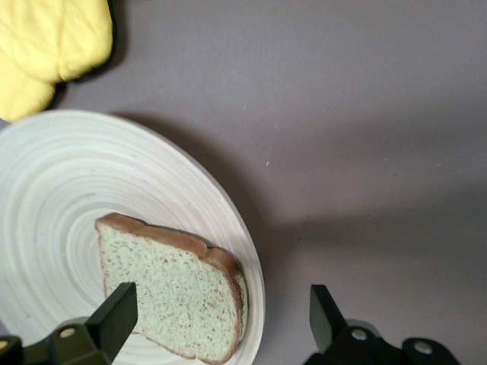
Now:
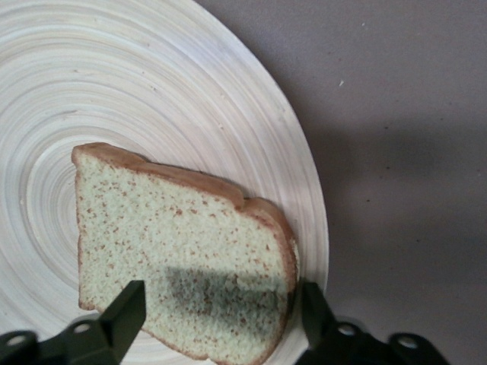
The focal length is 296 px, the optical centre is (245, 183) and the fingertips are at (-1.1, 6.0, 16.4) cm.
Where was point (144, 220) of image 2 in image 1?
[145, 266]
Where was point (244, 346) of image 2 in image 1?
[217, 347]
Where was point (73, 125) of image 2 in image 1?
[94, 202]
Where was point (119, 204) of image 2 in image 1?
[128, 256]
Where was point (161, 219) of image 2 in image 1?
[155, 265]
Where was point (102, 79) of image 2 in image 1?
[110, 174]
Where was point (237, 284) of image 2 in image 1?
[206, 306]
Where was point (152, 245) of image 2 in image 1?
[152, 283]
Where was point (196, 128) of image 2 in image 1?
[173, 203]
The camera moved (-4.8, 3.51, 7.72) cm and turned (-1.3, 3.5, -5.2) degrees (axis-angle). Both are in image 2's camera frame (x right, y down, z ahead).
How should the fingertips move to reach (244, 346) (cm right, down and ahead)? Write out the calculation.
Match in image 1: (217, 347)
Lens distortion: small
With the camera's turn undone = (217, 347) rotated by (1.3, -3.5, 5.2) degrees = (185, 336)
Shift in x = 185 − 244 = -59 px
Pixels from centre = 185 − 245 = -60 px
Depth = (focal length × move right − pixels from centre × move ahead) ÷ shift = (296 × (-4.8) − (-60) × 7.72) ÷ (-59) = (-1420.8 − (-463.2)) ÷ (-59) = -957.6 ÷ (-59) = 16.2 cm
Right of the camera = (x − centre x) × depth ÷ focal length = (244 − 245) × 16.2 ÷ 296 = -0.1 cm
Down from the camera = (y − centre y) × depth ÷ focal length = (346 − 183) × 16.2 ÷ 296 = 8.9 cm
From the fingertips = (right, down, depth) − fingertips = (-0.1, 8.9, 16.2) − (-1.1, 6.0, 16.4) = (1.0, 2.9, -0.2) cm
Between the fingers? no
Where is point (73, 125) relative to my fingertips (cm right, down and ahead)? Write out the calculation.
Match in image 1: (94, 202)
Lens distortion: small
With the camera's turn undone = (94, 202) rotated by (1.3, -3.5, 5.2) degrees = (70, 181)
Shift in y = 181 − 125 = 56 px
Pixels from centre = 181 − 183 = -2 px
Depth = (focal length × move down − pixels from centre × move ahead) ÷ shift = (296 × 3.51 − (-2) × 7.72) ÷ 56 = (1038.96 − (-15.44)) ÷ 56 = 1054.4 ÷ 56 = 18.8 cm
Right of the camera ≈ -11.0 cm
Down from the camera ≈ -3.8 cm
From the fingertips = (right, down, depth) − fingertips = (-11.0, -3.8, 18.8) − (-1.1, 6.0, 16.4) = (-9.9, -9.8, 2.4) cm
Between the fingers? no
